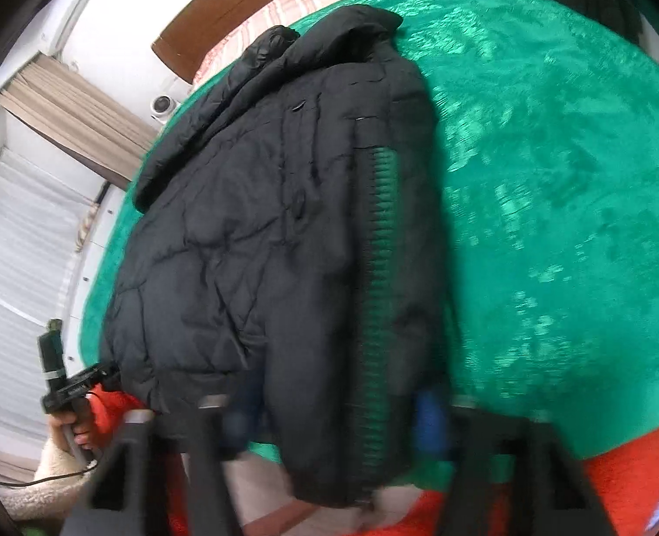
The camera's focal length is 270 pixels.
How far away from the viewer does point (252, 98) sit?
Along the camera's viewing axis, point (252, 98) is 0.262 m out.

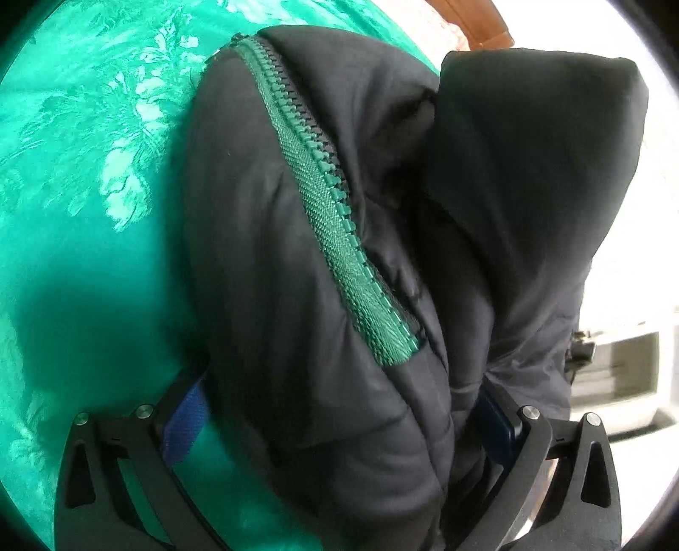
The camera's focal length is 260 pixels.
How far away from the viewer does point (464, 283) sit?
Along the camera's viewing axis, point (464, 283) is 0.080 m out.

